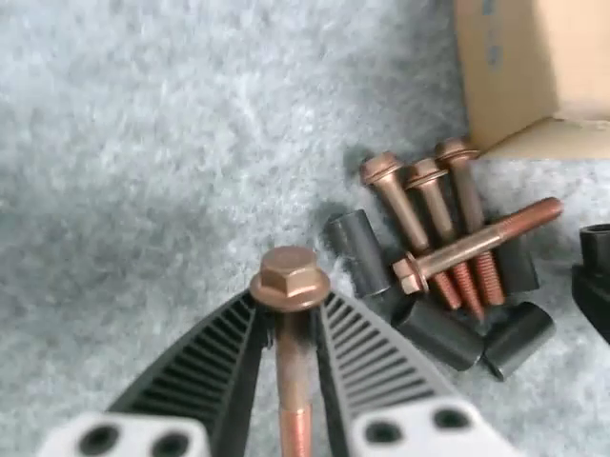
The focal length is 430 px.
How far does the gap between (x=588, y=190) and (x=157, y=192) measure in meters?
0.212

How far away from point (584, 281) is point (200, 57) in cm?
19.8

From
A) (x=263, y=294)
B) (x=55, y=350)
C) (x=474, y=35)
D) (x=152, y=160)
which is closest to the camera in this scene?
(x=263, y=294)

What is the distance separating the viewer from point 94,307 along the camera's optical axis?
171 millimetres

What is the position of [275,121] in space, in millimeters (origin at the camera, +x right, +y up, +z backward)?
(-13, 50, -201)

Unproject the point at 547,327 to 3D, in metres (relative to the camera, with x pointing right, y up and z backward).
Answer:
(0.109, -0.044, -0.194)

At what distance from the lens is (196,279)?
0.588ft

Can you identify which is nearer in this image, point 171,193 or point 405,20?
point 171,193

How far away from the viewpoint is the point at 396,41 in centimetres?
22.2

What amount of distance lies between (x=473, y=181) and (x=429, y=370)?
0.442ft

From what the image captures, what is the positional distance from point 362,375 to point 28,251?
148 millimetres

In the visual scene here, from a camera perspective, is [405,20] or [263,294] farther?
[405,20]

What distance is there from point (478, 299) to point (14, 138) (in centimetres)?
21.2

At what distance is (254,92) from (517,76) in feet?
0.375

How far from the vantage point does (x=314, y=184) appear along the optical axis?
19.7 centimetres

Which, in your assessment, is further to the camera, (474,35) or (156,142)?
(474,35)

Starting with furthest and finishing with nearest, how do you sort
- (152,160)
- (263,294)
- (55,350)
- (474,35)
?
(474,35)
(152,160)
(55,350)
(263,294)

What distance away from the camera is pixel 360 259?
18.8cm

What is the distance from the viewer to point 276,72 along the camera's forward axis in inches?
8.11

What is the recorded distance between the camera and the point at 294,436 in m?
0.140

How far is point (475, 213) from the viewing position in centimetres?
19.8

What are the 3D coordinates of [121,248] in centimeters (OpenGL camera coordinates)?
(-7.5, -0.8, -17.7)

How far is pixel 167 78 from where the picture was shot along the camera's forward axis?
19.6 centimetres
